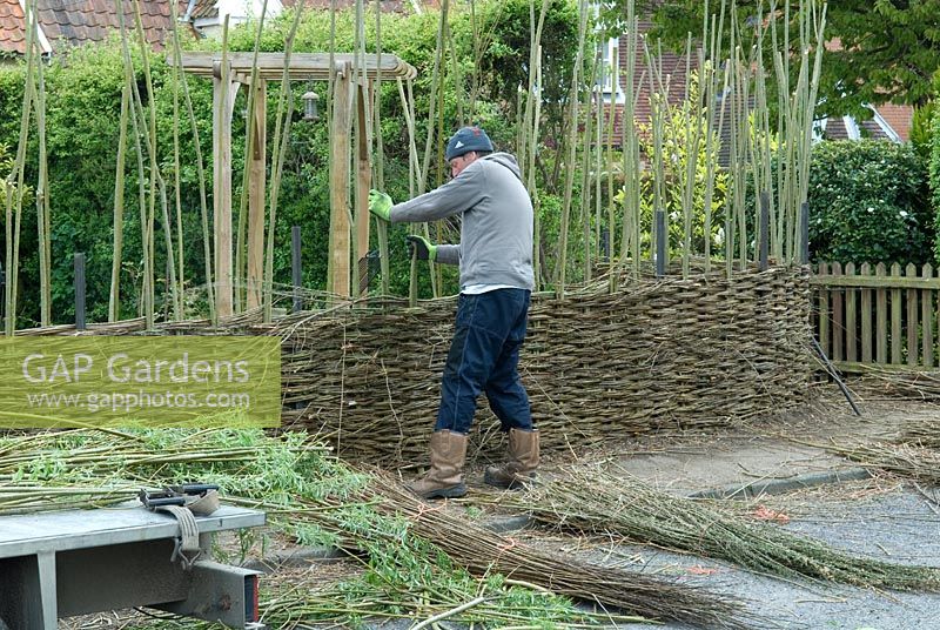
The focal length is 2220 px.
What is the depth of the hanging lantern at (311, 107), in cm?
1467.6
